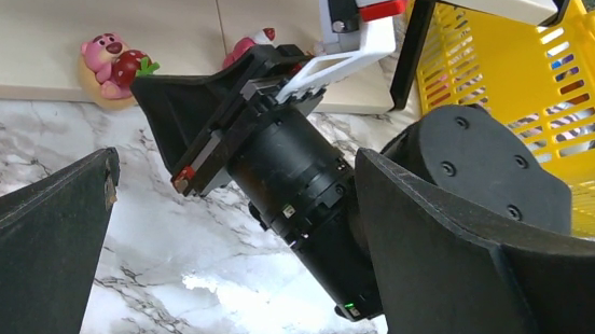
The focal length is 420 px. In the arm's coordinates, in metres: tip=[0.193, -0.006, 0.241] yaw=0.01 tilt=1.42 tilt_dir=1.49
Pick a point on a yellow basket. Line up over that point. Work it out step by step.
Yellow basket: pixel (531, 74)
Going straight down, the gripper lands at: (108, 256)
Offset right in the picture ≈ 0.381 m
Offset up in the picture ≈ 0.195 m
Picture right, in the arm's axes = (cos(yaw), sin(yaw)) = (cos(0.01), sin(0.01)) = (1.000, 0.010)
Picture up, in the arm's axes = (-sin(yaw), cos(yaw)) = (-0.010, 1.000)
Move = offset right × picture right + offset up × picture up = 0.381 × (1.000, 0.010) + 0.195 × (-0.010, 1.000) = (0.379, 0.199) m
Target = tip + move = (0.193, -0.006) + (0.379, 0.199) = (0.572, 0.193) m
Distance to move = √(0.379² + 0.199²) = 0.428 m
Lined up before moving (within 0.02 m)? 0.428 ≥ 0.02, so no
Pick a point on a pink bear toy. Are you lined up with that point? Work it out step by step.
Pink bear toy: pixel (100, 53)
Going straight down, the gripper lands at: (108, 256)
Offset right in the picture ≈ -0.038 m
Offset up in the picture ≈ 0.144 m
Picture right, in the arm's axes = (cos(yaw), sin(yaw)) = (cos(0.01), sin(0.01)) = (1.000, 0.010)
Picture up, in the arm's axes = (-sin(yaw), cos(yaw)) = (-0.010, 1.000)
Move = offset right × picture right + offset up × picture up = -0.038 × (1.000, 0.010) + 0.144 × (-0.010, 1.000) = (-0.039, 0.144) m
Target = tip + move = (0.193, -0.006) + (-0.039, 0.144) = (0.154, 0.138) m
Distance to move = √((-0.039)² + 0.144²) = 0.149 m
Lined up (within 0.02 m)? 0.149 ≥ 0.02, so no
